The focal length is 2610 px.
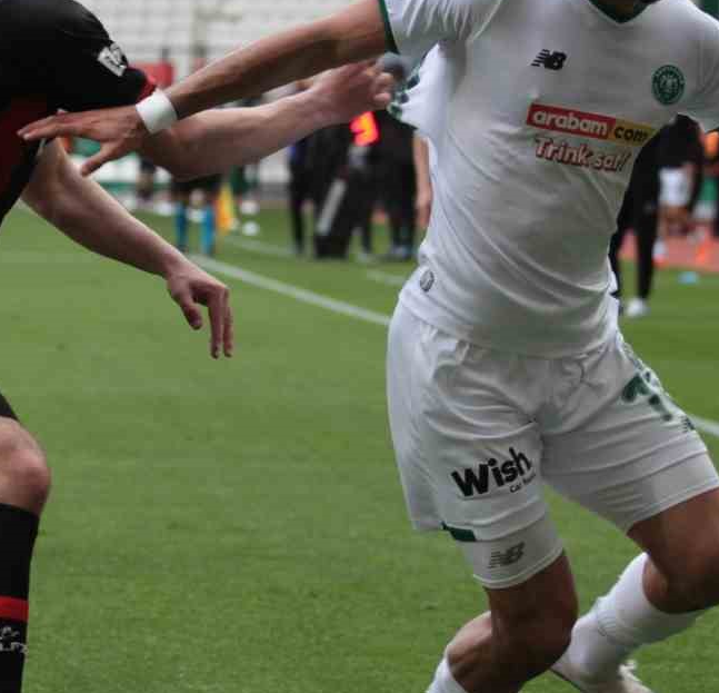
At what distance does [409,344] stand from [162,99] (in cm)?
82

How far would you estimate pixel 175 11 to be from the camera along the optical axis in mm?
46477

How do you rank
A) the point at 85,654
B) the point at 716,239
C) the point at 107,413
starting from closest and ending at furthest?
the point at 85,654, the point at 107,413, the point at 716,239

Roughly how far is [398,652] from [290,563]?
1.67 m

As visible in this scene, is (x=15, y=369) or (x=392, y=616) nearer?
(x=392, y=616)

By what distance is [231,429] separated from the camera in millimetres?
13268

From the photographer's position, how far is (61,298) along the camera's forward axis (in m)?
22.4

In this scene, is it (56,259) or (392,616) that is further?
(56,259)

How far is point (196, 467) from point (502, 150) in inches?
256

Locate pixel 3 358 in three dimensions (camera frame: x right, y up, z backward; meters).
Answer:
(-2.30, -0.08, -16.88)

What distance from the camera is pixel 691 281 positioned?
86.4 ft

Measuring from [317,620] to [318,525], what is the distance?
6.77 ft

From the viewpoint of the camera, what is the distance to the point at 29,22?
5181 millimetres

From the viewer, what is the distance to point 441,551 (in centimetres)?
950

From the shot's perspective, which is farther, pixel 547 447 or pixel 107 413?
pixel 107 413

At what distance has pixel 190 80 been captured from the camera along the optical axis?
5.01 metres

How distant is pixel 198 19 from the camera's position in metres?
45.7

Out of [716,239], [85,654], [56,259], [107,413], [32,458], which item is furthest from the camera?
[716,239]

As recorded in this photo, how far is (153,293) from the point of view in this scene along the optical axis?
23.4 metres

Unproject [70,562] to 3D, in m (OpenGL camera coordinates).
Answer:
(-1.00, -0.74, -9.06)

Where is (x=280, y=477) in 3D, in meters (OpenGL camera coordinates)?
(-0.35, -0.57, -11.48)

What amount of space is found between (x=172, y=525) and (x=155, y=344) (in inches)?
330

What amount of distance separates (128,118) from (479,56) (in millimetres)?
785
